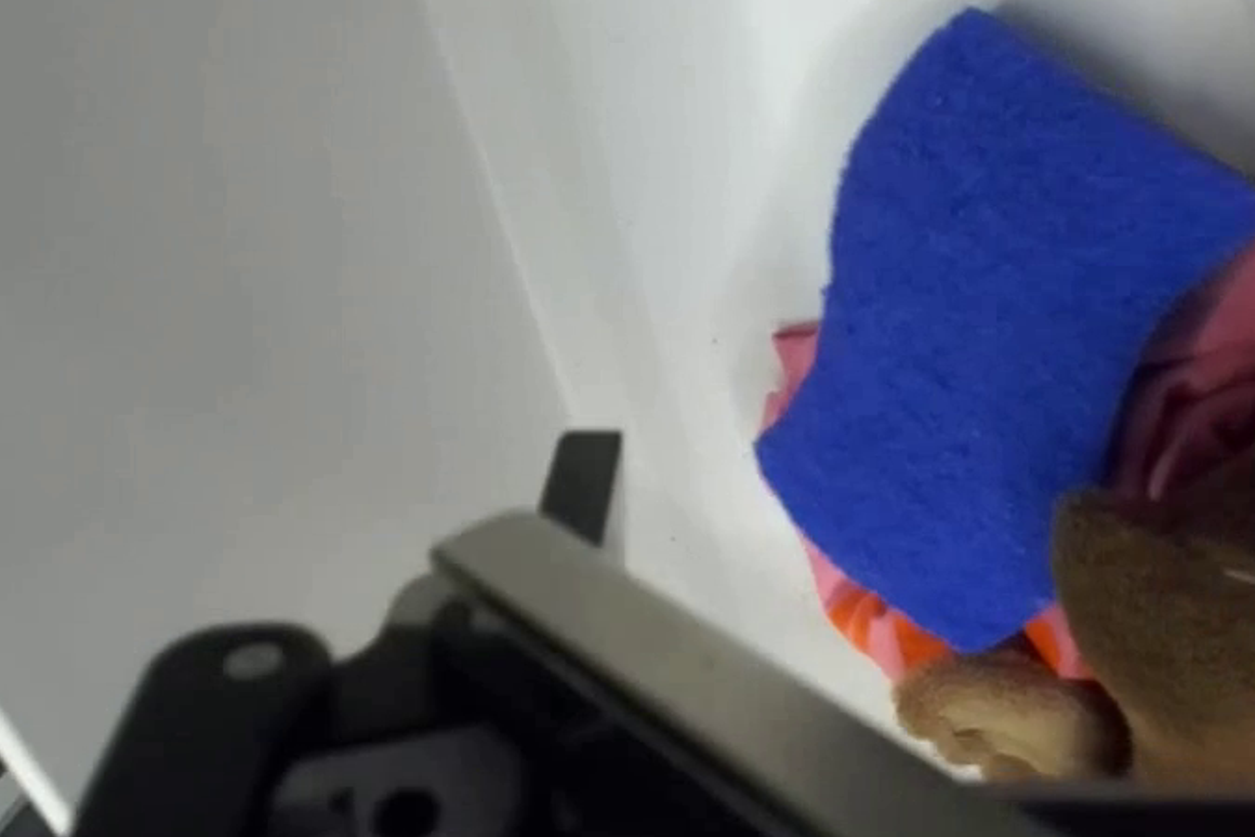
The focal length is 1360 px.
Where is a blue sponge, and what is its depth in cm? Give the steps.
Position in the image: (1038, 218)
Endpoints: (832, 249), (1116, 415)
Span in pixels = √((1116 − 832)² + (415 − 249)²) = 329 px
Real span ≈ 6.2 cm
Distance = focal length × real span / span in pixels = 1360 × 6.2 / 329 = 25.6 cm
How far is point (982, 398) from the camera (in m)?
0.261
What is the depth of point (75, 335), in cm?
24.1
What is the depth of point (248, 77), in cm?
27.2
